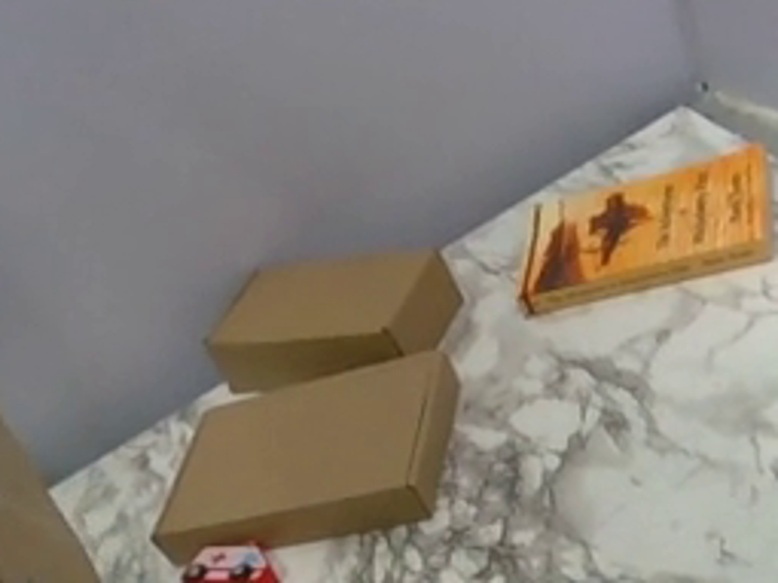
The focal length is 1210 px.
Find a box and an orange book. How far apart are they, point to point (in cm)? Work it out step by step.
Box: pixel (334, 456), depth ≈ 79.8 cm
Orange book: pixel (687, 221), depth ≈ 82.4 cm
Gap across the image ≈ 29.1 cm
Depth gap = 82.4 - 79.8 = 2.6 cm
Total distance = √(gap across the image² + depth gap²) = √(29.1² + 2.6²) = 29.2 cm
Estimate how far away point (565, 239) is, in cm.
87.8
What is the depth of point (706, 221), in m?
0.81
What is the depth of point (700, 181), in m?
0.85
